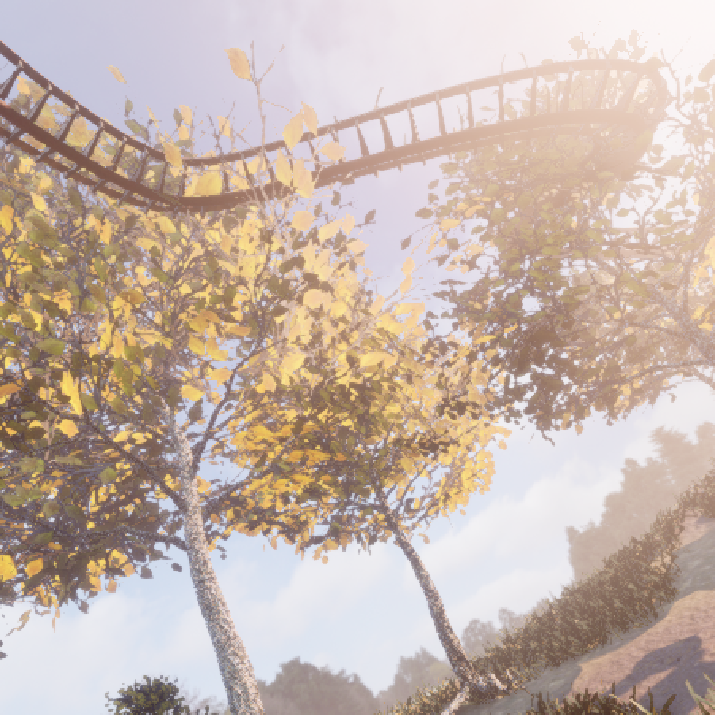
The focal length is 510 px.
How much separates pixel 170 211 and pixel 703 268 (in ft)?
77.0

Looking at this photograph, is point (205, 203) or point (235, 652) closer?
point (235, 652)

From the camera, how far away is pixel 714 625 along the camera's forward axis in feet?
49.7

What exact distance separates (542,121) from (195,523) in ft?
61.4

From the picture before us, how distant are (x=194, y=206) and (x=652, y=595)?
2419 centimetres

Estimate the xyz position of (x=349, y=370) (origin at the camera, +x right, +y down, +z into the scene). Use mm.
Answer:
(-457, 630, 22510)

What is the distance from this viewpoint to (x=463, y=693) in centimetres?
2093

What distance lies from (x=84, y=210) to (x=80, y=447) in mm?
11155

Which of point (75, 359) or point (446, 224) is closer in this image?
point (75, 359)

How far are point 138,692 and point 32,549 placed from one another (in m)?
9.26

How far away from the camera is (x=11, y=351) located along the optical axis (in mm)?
15125

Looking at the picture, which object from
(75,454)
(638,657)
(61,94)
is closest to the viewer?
(61,94)

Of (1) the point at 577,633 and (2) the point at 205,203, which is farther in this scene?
(1) the point at 577,633

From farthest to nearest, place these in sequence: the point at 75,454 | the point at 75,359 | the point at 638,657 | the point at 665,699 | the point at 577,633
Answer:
the point at 75,454 → the point at 577,633 → the point at 75,359 → the point at 638,657 → the point at 665,699

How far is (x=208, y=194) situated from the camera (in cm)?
1814

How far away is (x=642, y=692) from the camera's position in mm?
13364

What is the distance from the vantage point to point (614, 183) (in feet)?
70.6

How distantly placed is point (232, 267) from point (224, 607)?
517 inches

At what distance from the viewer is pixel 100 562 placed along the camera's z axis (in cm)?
2567

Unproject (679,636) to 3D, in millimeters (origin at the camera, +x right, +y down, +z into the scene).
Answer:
(9711, 8553, 15793)

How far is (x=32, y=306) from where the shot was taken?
19.5 meters

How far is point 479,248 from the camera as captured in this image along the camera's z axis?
23.6 metres

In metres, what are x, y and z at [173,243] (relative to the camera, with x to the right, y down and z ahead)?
(-9.94, -6.03, 26.83)
